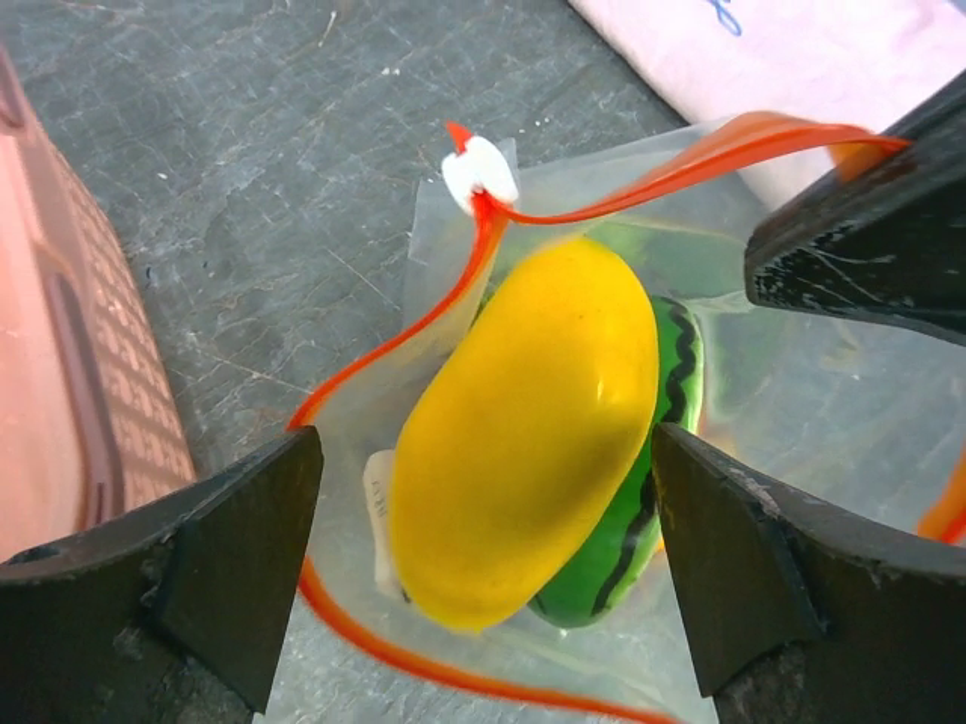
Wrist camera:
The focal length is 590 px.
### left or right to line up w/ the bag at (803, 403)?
right

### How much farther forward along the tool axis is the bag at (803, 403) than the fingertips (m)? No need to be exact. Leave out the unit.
0.14

